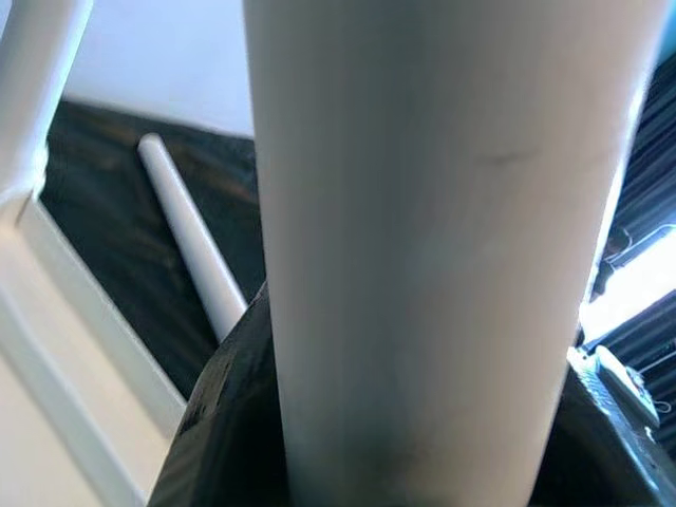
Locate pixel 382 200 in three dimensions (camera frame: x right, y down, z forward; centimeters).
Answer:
(0.5, -0.6, 4.5)

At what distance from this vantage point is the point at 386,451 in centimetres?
5.4

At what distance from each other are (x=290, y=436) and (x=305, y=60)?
48mm

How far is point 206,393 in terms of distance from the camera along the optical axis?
0.201 feet

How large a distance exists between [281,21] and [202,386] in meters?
0.050

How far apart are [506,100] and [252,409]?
0.163 ft

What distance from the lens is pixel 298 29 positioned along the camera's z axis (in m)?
0.043

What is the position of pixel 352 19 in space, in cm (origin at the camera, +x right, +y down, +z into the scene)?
(0.1, -2.3, 4.1)

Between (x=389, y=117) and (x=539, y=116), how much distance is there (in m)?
0.015

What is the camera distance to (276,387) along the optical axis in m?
0.061

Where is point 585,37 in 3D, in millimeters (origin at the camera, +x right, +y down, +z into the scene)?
(23, -20, 40)

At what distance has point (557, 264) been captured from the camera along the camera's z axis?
0.166 feet

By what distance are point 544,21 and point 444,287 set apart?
28mm

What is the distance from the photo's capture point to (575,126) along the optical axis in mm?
43

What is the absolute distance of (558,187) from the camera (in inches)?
1.79

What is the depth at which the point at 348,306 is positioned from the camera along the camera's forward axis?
0.170 ft

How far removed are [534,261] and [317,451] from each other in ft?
0.121

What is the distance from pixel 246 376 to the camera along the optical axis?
0.201 ft
